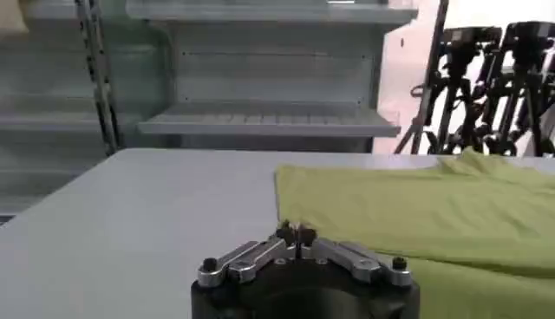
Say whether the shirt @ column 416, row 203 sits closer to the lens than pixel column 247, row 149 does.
yes
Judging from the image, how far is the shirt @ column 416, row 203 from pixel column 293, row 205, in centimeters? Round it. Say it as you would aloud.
seventeen centimetres
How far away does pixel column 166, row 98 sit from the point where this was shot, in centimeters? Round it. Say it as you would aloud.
one hundred twenty-five centimetres
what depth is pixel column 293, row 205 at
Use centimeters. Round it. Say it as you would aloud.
thirty-seven centimetres
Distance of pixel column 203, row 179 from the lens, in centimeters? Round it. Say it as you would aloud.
forty-four centimetres
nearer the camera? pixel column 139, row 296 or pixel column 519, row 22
pixel column 139, row 296
